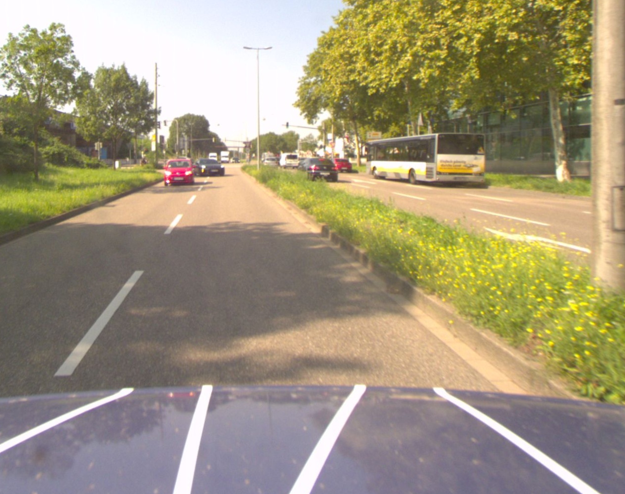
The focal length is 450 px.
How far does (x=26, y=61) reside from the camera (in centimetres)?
1586

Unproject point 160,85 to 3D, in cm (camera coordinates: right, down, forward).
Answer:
(-1821, -1922, 4998)

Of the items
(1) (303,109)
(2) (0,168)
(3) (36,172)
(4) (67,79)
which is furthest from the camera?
(1) (303,109)

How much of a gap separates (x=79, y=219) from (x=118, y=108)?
24.1m

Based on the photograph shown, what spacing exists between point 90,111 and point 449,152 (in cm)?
2425

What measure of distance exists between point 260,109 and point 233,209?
23344 mm

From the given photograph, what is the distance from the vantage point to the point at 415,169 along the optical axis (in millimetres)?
26316

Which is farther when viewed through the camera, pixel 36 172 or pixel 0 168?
pixel 36 172

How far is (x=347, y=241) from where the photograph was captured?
763cm

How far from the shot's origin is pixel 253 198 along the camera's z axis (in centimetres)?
1725

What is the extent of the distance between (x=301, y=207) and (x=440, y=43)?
14366 millimetres

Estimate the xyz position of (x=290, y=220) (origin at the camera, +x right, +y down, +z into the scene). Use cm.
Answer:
(-63, -68, 1175)

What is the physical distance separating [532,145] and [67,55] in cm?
5029

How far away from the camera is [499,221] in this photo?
12396 mm

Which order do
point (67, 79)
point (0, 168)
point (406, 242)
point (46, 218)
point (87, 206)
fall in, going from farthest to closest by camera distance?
1. point (0, 168)
2. point (67, 79)
3. point (87, 206)
4. point (46, 218)
5. point (406, 242)

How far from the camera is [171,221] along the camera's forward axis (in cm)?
1124

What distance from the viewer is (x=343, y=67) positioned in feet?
112

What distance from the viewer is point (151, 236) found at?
9226mm

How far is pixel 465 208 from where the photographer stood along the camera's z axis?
1543 cm

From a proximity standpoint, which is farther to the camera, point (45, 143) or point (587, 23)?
point (45, 143)

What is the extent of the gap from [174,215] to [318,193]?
485 centimetres

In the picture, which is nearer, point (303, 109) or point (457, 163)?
point (457, 163)

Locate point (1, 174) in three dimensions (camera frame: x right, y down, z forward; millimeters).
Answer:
(-14964, -3211, 19021)
